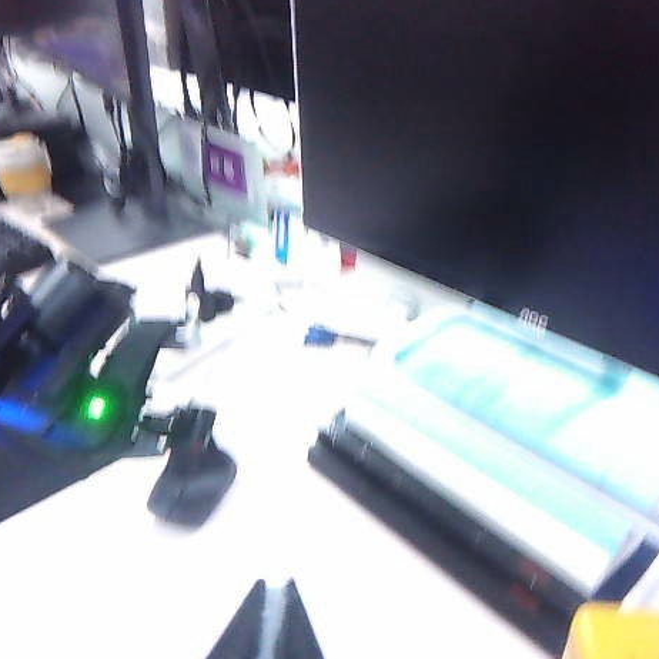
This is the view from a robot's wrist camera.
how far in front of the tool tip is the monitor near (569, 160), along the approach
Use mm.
354 mm.
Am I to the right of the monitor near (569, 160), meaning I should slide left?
No.
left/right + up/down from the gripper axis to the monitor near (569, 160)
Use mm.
Right: 151 mm, then down: 39 mm.
